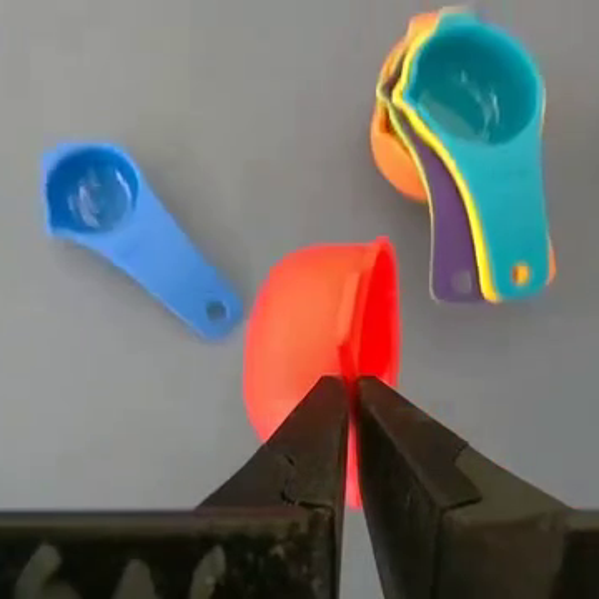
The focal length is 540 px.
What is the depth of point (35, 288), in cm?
31.0
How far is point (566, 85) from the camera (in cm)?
34.2
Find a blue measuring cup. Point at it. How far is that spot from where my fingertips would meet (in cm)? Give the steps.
Where the fingertips would meet: pixel (350, 398), depth ≈ 11.0 cm
Blue measuring cup: pixel (105, 210), depth ≈ 30.5 cm
Forward = object depth - fingertip depth = 30.5 - 11.0 = 19.5 cm
Right of the fingertips ≈ -12.1 cm
Down from the fingertips ≈ -7.2 cm
Distance = sqrt(forward^2 + right^2 + down^2) = sqrt(19.5^2 + (-12.1)^2 + (-7.2)^2) = 24.1 cm
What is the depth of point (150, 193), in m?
0.294
